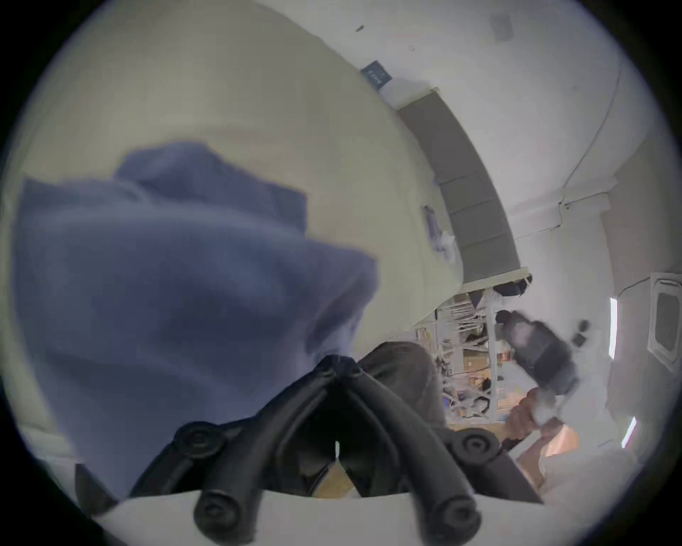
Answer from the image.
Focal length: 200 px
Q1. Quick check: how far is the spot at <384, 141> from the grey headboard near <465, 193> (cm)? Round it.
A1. Around 56 cm.

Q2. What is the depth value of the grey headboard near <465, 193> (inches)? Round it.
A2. I'd say 31 in.

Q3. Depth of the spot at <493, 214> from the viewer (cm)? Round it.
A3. Close to 71 cm.

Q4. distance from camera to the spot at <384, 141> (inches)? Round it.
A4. Around 18 in.

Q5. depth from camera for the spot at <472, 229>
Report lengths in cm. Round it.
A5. I'd say 77 cm.

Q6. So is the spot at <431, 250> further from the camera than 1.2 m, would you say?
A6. no

